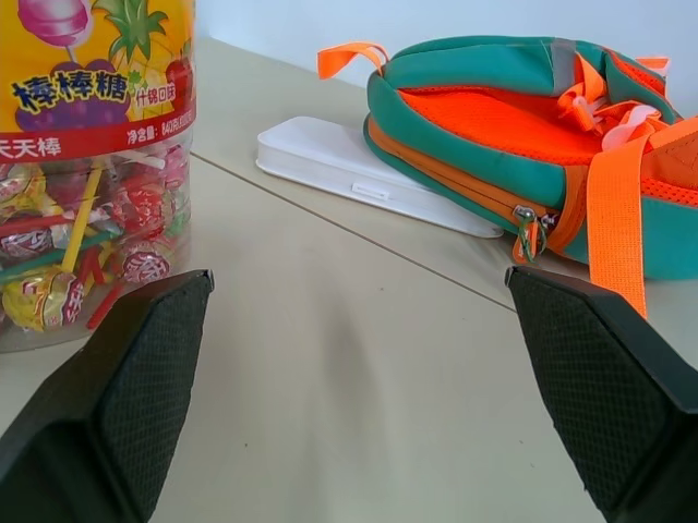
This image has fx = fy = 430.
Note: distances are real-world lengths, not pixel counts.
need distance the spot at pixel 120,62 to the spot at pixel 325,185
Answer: approx. 18.7 cm
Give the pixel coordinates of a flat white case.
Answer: 349,180
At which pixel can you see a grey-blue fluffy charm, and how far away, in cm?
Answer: can't see any grey-blue fluffy charm
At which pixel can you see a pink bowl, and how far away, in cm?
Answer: no pink bowl visible
